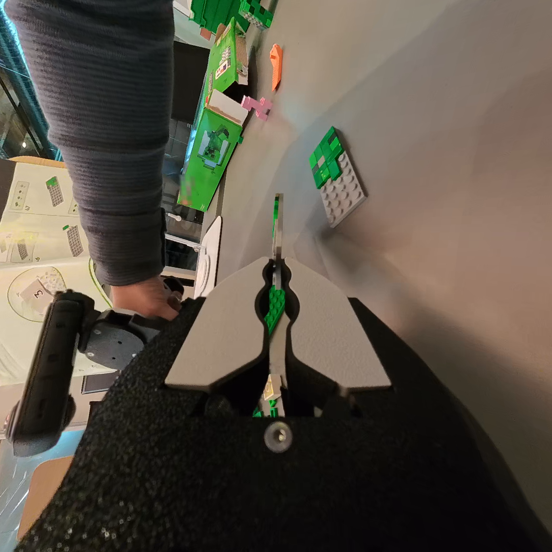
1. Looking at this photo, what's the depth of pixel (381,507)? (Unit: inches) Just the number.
1.6
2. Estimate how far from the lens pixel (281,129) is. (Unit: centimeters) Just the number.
29.0
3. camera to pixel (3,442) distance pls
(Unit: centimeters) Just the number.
263.3
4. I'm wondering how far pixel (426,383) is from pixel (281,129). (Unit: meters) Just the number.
0.313
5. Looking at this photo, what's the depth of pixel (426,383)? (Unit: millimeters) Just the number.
64
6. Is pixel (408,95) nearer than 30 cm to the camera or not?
yes
